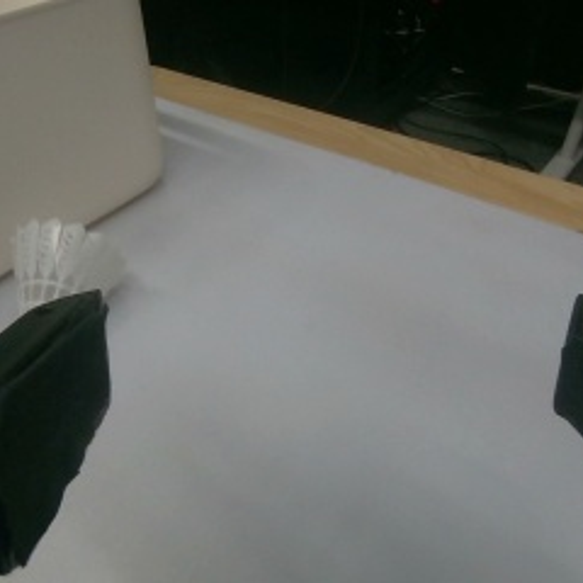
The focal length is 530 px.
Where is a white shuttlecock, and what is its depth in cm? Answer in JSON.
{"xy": [69, 263], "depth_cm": 27.6}
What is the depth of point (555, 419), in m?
0.25
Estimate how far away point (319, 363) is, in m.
0.28
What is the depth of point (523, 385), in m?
0.27
